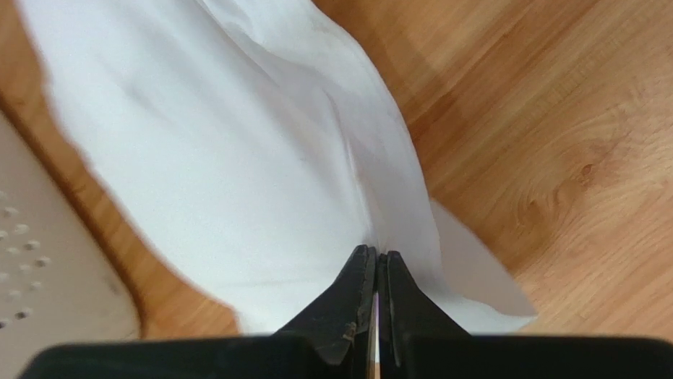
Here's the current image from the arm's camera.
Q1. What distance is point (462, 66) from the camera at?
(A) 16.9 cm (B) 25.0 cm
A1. (A) 16.9 cm

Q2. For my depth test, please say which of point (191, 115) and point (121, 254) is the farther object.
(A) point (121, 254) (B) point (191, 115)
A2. (A) point (121, 254)

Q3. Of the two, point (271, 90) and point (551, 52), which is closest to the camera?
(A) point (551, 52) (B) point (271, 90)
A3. (A) point (551, 52)

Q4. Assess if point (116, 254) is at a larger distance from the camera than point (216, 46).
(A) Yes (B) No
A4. (A) Yes

